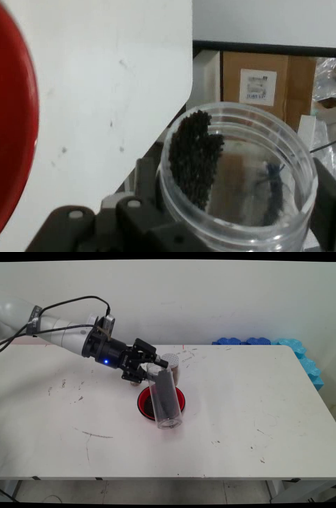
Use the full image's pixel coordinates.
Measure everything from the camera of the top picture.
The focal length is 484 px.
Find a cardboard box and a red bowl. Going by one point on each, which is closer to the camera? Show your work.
Cardboard box: at (265, 84), depth ≈ 134.1 cm
Red bowl: at (3, 132), depth ≈ 30.3 cm
Compare the depths: 30.3 < 134.1
Closer: red bowl
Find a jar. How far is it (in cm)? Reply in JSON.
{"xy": [236, 174], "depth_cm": 21.6}
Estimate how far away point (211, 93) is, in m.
1.299
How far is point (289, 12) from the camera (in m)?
1.087
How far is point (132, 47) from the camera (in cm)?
57.4
